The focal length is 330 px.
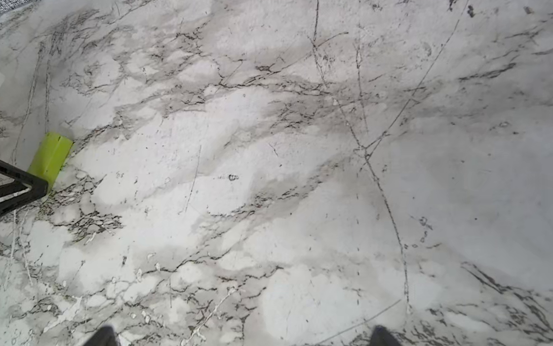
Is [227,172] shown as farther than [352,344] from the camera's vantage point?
Yes

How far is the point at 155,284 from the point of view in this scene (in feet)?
0.84

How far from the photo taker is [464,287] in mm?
192

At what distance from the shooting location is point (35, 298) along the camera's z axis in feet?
0.97

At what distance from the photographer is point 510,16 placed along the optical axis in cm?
22.4

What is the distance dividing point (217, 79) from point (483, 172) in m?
0.21

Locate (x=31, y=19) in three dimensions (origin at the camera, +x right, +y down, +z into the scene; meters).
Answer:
(-0.368, -0.215, 0.453)

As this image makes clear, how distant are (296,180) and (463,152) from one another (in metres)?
0.10

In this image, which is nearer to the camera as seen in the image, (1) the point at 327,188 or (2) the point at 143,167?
(1) the point at 327,188

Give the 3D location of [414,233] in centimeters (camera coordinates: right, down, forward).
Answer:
(8.0, 3.3, 20.7)

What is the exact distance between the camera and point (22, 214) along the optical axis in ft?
1.10

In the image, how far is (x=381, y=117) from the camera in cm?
23.4

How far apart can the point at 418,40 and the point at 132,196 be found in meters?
0.26

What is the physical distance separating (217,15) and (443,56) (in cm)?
20.4

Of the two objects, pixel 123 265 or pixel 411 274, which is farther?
pixel 123 265

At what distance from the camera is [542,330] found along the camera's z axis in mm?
178

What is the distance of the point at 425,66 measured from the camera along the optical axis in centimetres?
23.4

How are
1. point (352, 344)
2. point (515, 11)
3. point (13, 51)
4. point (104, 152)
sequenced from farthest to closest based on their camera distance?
point (13, 51), point (104, 152), point (515, 11), point (352, 344)

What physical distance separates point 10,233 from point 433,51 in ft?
1.41

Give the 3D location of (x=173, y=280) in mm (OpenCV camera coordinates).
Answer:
(-81, 76, 252)

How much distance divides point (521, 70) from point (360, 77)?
9.3 cm

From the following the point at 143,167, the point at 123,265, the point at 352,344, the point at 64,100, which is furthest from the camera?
the point at 64,100

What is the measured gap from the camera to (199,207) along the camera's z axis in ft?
0.86
